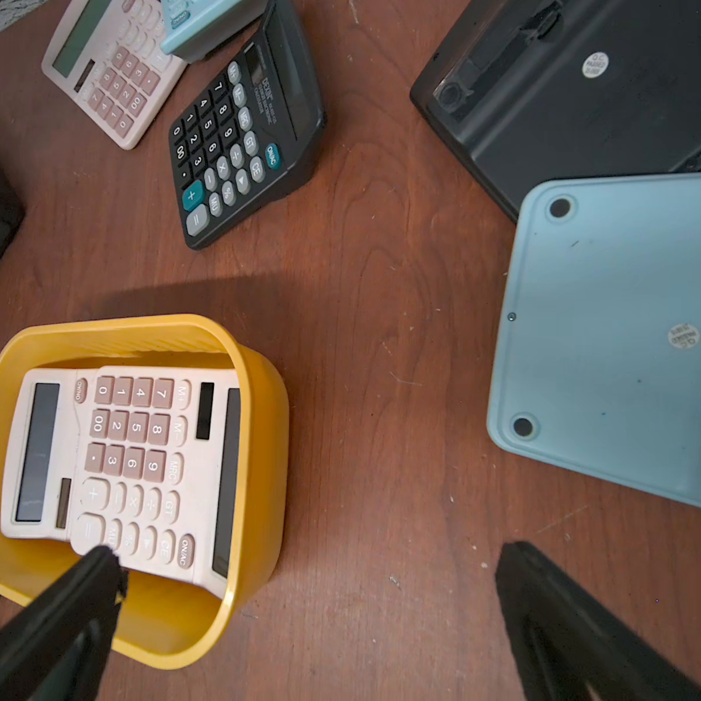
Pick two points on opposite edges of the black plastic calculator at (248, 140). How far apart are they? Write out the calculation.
Actual size ≈ 13.9 cm
Opposite edges: (183, 223), (312, 61)
Size in the image = √((312 - 183)² + (223 - 61)²) = 207 px
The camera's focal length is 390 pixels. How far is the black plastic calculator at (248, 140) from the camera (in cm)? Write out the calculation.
Distance = focal length · actual size / size in the image = 390 · 13.9 / 207 = 26.2 cm
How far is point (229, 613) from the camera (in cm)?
17.7
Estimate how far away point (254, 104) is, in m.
0.276
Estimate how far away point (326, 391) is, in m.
0.243
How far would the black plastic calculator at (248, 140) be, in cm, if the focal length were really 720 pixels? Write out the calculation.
Distance = focal length · actual size / size in the image = 720 · 13.9 / 207 = 48.3 cm
